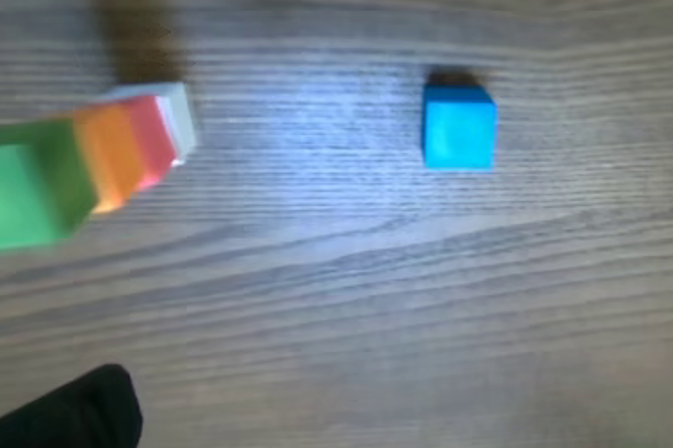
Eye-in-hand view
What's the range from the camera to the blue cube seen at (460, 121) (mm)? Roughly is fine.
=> 214 millimetres.
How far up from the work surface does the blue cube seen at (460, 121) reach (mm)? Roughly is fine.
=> 27 millimetres.
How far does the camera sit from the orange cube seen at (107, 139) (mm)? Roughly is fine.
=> 166 millimetres.
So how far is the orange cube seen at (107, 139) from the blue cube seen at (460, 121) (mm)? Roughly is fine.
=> 116 millimetres.
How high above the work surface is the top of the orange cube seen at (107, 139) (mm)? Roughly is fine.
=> 81 millimetres.
